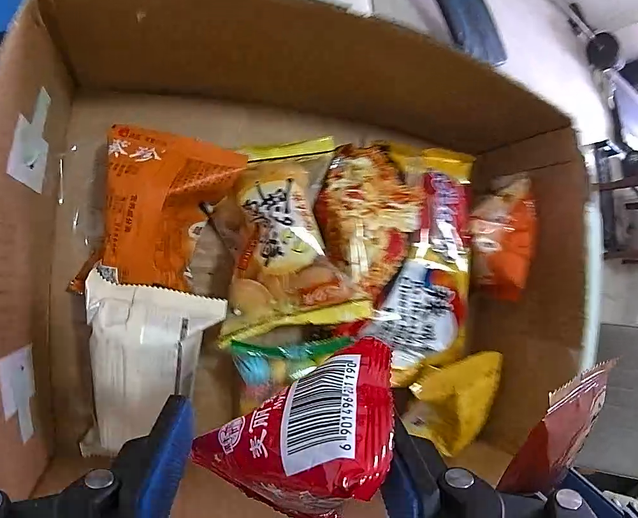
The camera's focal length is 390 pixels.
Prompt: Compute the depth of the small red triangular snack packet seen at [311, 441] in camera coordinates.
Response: 87 mm

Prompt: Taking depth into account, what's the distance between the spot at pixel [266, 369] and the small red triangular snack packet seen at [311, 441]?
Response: 124 mm

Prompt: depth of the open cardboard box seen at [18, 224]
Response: 145 mm

